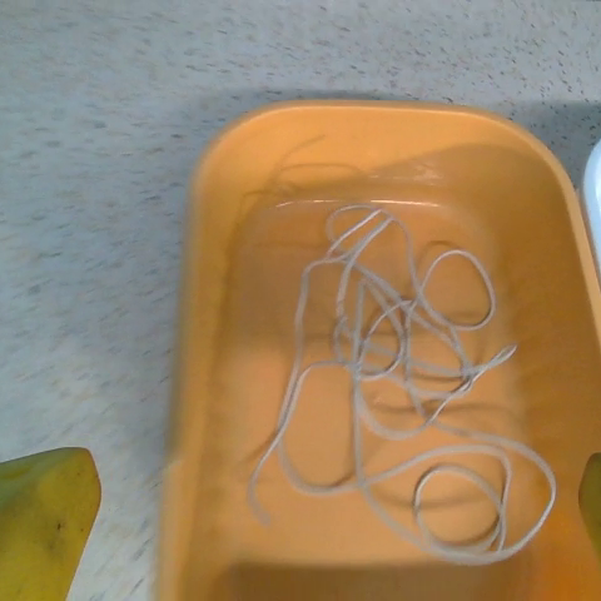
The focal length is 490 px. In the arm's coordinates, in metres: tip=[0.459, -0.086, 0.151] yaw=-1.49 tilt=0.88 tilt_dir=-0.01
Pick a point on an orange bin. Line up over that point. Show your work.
Orange bin: pixel (187, 376)
Going straight down, the gripper lands at: (306, 493)
Gap right in the picture ≈ -0.045 m
Gap up in the picture ≈ 0.037 m
Picture right, in the arm's axes = (cos(yaw), sin(yaw)) = (cos(-1.49), sin(-1.49)) = (0.081, -0.997)
Picture up, in the arm's axes = (-sin(yaw), cos(yaw)) = (0.997, 0.081)
Move = gap right * picture right + gap up * picture up = -0.045 * (0.081, -0.997) + 0.037 * (0.997, 0.081) = (0.033, 0.048) m
New position = tip + move = (0.459, -0.086) + (0.033, 0.048) = (0.492, -0.038) m
Length of the move = sqrt(0.033^2 + 0.048^2) = 0.058 m
Lined up already (within 0.02 m)? 0.058 >= 0.02, so no
